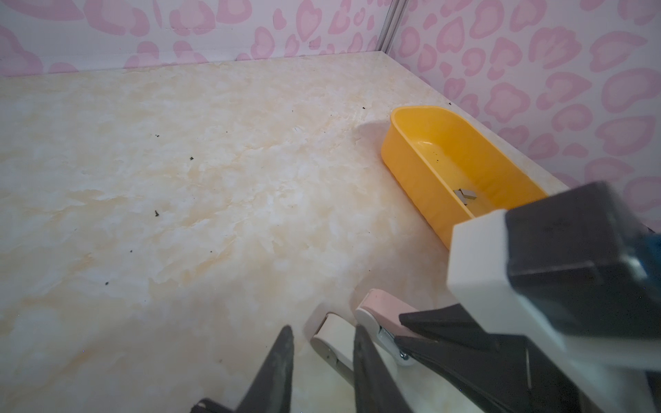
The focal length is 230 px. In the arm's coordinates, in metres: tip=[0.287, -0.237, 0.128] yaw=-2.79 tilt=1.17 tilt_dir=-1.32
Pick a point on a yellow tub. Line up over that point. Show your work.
Yellow tub: at (439, 157)
Where the gripper would land: (284, 376)
Error right in the image ≈ 0.253 m
Error up in the image ≈ 0.311 m
Image right, in the arm's axes = (cos(yaw), sin(yaw)) = (cos(-2.79), sin(-2.79)) = (-0.939, -0.344)
Image up, in the arm's axes = (-sin(yaw), cos(yaw)) = (0.344, -0.939)
Move = error right * image right + error up * image up = 0.253 * (-0.939, -0.344) + 0.311 * (0.344, -0.939) = (-0.131, -0.379) m
Goal = tip + move = (0.287, -0.237) + (-0.131, -0.379) = (0.156, -0.616) m
Length of the move = sqrt((-0.131)^2 + (-0.379)^2) = 0.401 m
Already lined up (within 0.02 m)? 0.401 >= 0.02, so no
